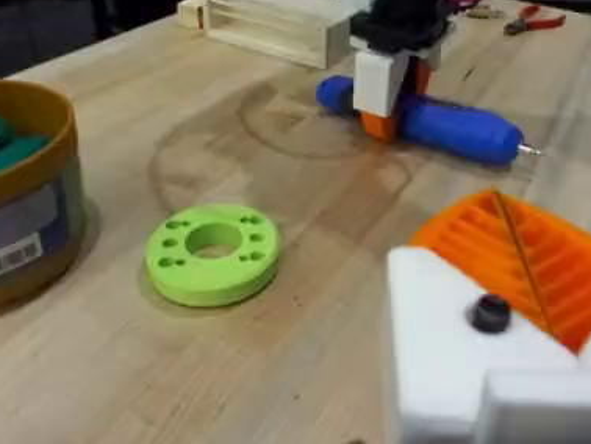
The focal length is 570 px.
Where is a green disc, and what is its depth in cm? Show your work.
Position in the image: (214, 246)
Edge pixels: (146, 255), (277, 255)
Span in the image = 277 − 146 = 131 px
Physical span ≈ 8.4 cm
Distance = focal length × physical span ÷ span in the image = 570 × 8.4 ÷ 131 = 36.5 cm
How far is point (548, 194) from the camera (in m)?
0.49
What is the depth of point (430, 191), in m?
0.48
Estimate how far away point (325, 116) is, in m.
0.58
